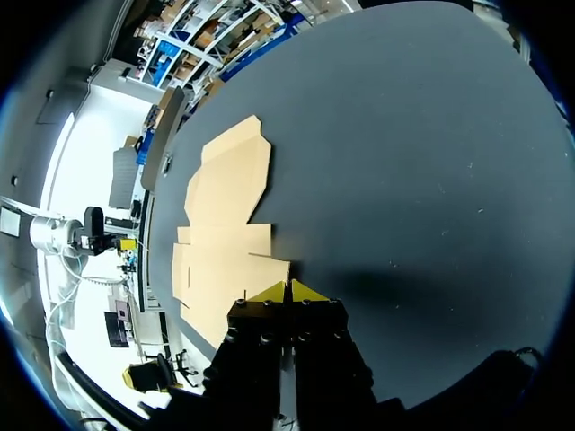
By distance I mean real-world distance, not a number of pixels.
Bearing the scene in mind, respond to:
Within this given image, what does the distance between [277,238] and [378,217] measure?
11.2cm

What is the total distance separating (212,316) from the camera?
270 millimetres

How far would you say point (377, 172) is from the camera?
152 mm

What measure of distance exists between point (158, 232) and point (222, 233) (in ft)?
1.551

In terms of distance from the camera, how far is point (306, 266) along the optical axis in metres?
0.180

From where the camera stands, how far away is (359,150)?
16.6 cm

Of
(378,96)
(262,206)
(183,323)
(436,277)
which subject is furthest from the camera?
(183,323)

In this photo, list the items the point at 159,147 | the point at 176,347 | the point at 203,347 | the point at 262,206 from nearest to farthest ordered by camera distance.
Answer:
the point at 262,206
the point at 203,347
the point at 159,147
the point at 176,347

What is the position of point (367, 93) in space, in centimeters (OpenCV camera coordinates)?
(8.7, -13.6, 16.7)

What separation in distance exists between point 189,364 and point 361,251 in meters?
3.292

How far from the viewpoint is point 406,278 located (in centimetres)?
12.2

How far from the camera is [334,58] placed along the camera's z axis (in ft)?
0.669

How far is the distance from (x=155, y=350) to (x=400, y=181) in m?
4.316

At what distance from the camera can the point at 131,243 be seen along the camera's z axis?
0.317m

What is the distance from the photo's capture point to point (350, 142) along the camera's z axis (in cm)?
17.3

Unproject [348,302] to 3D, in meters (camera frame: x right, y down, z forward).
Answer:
(0.051, 0.075, 0.148)

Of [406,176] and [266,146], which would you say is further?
[266,146]

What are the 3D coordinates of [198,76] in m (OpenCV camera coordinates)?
(-1.680, -2.561, 2.485)

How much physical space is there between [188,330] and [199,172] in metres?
0.366

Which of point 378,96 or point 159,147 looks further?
point 159,147

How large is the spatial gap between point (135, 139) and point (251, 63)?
3360 mm

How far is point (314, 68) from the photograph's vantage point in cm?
22.6

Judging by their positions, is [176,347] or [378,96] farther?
[176,347]
